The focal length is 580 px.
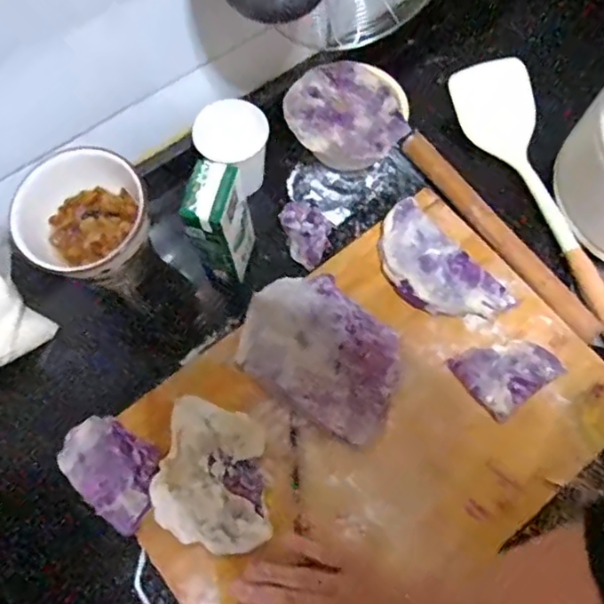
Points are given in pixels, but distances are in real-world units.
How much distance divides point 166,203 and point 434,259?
279 millimetres

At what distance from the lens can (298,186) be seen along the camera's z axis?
0.647m

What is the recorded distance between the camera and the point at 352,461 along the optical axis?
0.521 metres

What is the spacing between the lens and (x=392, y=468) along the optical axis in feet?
1.702

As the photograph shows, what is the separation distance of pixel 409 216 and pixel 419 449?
0.762 ft

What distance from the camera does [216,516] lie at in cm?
50.0

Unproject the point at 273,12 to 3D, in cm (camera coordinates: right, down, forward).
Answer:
(-2.1, -21.4, 43.3)

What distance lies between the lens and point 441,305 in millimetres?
562

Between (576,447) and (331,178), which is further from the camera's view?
(331,178)

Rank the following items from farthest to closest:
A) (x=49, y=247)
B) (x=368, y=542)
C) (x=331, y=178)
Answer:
(x=331, y=178) > (x=49, y=247) > (x=368, y=542)

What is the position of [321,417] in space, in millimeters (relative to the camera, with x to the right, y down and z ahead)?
(18, 106, 534)

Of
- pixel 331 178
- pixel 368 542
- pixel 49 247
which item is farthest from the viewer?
pixel 331 178

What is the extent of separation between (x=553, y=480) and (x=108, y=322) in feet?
1.502

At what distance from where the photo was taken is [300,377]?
21.45 inches

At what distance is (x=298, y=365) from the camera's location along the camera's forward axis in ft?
1.800

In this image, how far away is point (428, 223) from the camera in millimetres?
597

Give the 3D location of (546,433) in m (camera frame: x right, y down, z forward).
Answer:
(0.227, 0.122, 0.540)

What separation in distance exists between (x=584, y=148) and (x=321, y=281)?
28.1cm

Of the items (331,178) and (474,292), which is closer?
(474,292)

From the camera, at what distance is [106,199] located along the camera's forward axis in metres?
0.544

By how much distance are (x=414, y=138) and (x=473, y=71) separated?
0.120 m

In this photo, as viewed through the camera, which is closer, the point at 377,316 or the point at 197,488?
the point at 197,488

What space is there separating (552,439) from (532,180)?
10.81 inches
